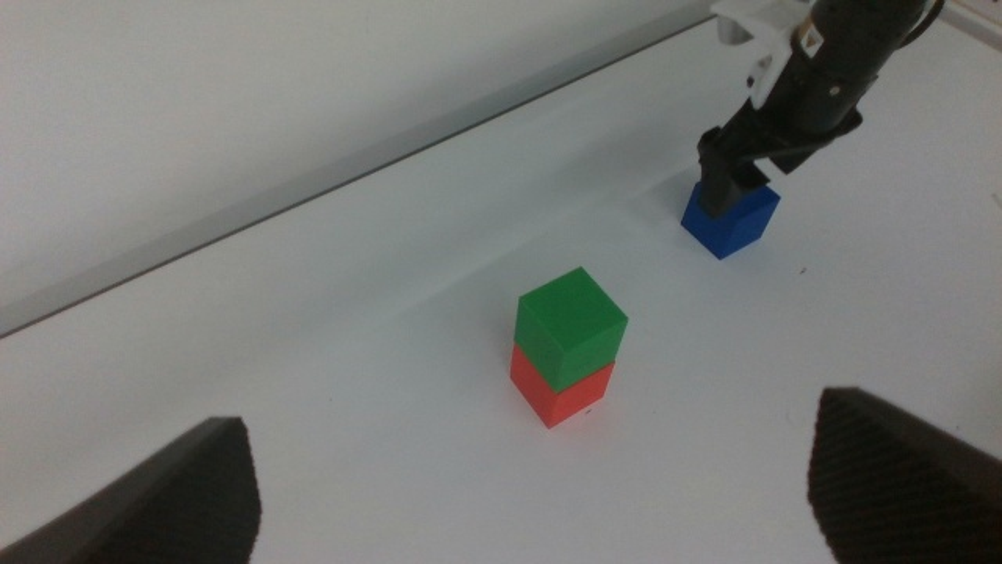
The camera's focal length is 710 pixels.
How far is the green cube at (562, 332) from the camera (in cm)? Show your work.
Actual span ≈ 6.6 cm
Edge pixels: (530, 358), (608, 296)
Apparent span = √((608 - 530)² + (358 - 296)²) = 100 px
Depth = focal length × actual span / apparent span = 710 × 6.6 / 100 = 46.9 cm
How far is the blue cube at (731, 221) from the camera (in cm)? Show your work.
Actual span ≈ 6.9 cm
Edge pixels: (683, 219), (767, 223)
Apparent span = √((767 - 683)² + (223 - 219)²) = 84 px
Depth = focal length × actual span / apparent span = 710 × 6.9 / 84 = 58.3 cm
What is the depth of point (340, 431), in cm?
48.9
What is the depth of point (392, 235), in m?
0.606
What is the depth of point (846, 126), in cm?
49.6
